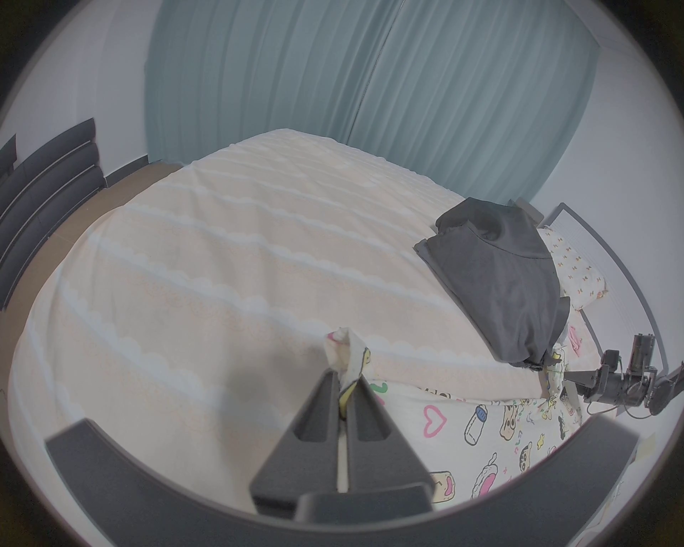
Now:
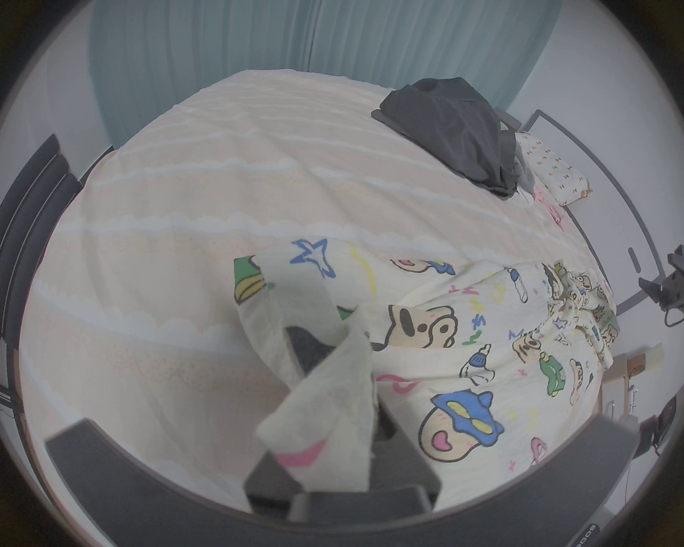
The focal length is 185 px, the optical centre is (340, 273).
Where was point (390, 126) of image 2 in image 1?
[435, 274]
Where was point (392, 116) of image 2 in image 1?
[441, 265]
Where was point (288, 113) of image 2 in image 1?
[314, 246]
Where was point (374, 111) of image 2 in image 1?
[419, 245]
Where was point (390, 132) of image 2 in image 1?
[435, 290]
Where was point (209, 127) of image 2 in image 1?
[202, 257]
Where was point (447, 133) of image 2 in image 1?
[504, 308]
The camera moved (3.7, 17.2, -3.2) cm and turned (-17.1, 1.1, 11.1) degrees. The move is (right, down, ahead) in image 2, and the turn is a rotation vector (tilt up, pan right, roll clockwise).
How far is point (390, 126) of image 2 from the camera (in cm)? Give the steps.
Same point in image 1: (435, 274)
Lens distortion: too large to triangulate
Depth by eye ≈ 28.3 cm
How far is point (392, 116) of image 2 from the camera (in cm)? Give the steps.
Same point in image 1: (441, 265)
Lens distortion: too large to triangulate
Depth by eye ≈ 26.6 cm
